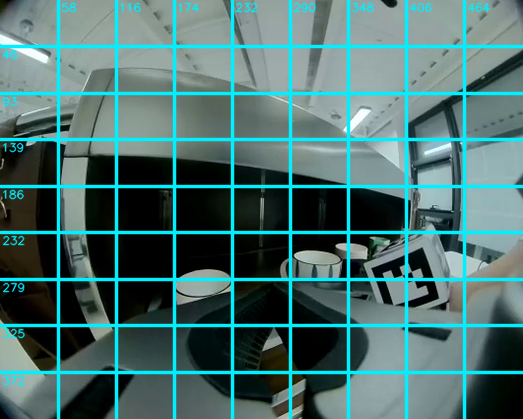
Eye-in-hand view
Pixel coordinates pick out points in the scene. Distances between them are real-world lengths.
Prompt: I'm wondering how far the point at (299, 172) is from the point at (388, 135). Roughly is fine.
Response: 3.79 meters.

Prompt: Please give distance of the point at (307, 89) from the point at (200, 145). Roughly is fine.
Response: 2.91 meters.

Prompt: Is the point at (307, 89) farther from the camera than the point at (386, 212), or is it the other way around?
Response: The point at (307, 89).

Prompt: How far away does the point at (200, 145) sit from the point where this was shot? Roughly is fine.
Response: 0.11 meters.

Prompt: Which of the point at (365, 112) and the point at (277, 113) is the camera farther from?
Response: The point at (365, 112).

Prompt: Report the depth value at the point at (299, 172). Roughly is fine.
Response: 0.15 meters.

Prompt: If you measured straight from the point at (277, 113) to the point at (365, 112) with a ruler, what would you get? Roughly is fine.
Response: 2.83 meters.

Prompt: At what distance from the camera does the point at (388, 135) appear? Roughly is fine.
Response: 2.37 meters.

